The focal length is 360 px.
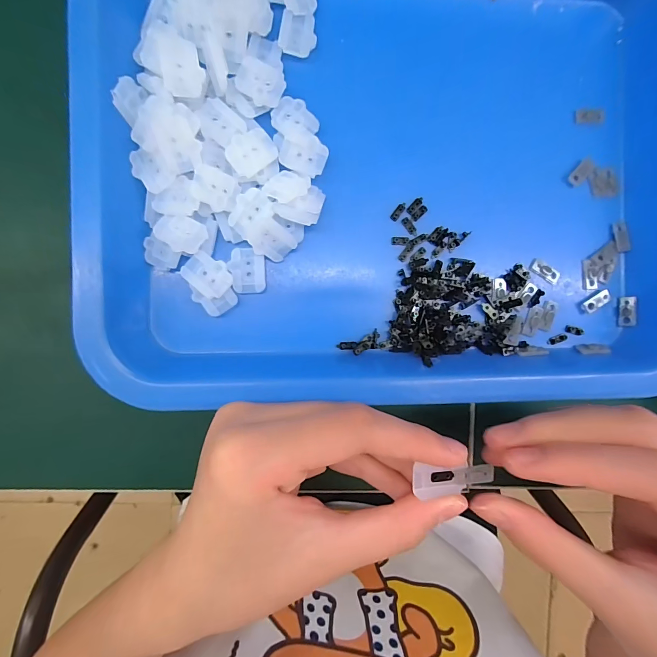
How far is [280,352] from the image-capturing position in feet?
0.602

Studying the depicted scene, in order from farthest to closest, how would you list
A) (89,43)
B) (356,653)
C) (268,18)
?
(356,653) → (268,18) → (89,43)

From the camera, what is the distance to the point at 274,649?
0.802ft

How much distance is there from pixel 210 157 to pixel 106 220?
5.3cm

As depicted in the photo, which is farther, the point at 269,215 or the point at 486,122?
the point at 486,122

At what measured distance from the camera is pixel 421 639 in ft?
0.890

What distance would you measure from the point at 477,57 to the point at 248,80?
12.0 cm

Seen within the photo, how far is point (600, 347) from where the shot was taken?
184 mm

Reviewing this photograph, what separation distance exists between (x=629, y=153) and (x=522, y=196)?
58 mm

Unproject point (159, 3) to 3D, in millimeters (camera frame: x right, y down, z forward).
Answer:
(-76, -147, 163)

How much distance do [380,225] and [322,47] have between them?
0.299 ft

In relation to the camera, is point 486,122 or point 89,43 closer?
point 89,43

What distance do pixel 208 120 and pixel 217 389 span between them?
0.124 metres

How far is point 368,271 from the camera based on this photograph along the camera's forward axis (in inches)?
7.14

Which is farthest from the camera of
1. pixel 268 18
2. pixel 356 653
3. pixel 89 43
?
pixel 356 653

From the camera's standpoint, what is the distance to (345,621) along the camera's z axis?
0.280 m

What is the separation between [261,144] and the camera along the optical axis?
6.47 inches

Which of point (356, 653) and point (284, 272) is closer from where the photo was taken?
point (284, 272)

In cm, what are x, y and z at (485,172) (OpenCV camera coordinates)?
(8.1, -8.1, 18.7)

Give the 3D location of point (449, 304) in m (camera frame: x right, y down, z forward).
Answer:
(0.061, -0.012, 0.182)

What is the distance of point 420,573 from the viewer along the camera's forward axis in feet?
1.050

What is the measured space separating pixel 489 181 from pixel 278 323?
13.2 centimetres

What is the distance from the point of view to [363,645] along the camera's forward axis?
26.5 cm
